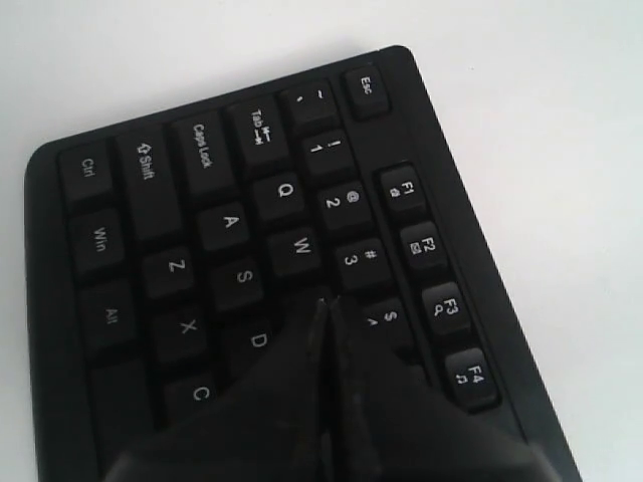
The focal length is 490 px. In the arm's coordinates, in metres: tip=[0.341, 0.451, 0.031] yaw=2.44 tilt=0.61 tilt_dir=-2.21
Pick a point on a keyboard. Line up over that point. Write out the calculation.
Keyboard: pixel (182, 223)
Where the gripper would land: (327, 358)
Error right in the picture ≈ -0.046 m
Error up in the picture ≈ 0.040 m
Picture right, in the arm's axes = (cos(yaw), sin(yaw)) = (cos(2.44), sin(2.44)) = (-0.764, 0.645)
Picture up, in the arm's axes = (-sin(yaw), cos(yaw)) = (-0.645, -0.764)
Move = error right × picture right + error up × picture up = -0.046 × (-0.764, 0.645) + 0.040 × (-0.645, -0.764) = (0.009, -0.060) m
Target = tip + move = (0.341, 0.451) + (0.009, -0.060) = (0.350, 0.391) m
Length of the move = √(0.009² + (-0.060)²) = 0.061 m
Lined up to begin with (within 0.02 m)? 0.061 ≥ 0.02, so no
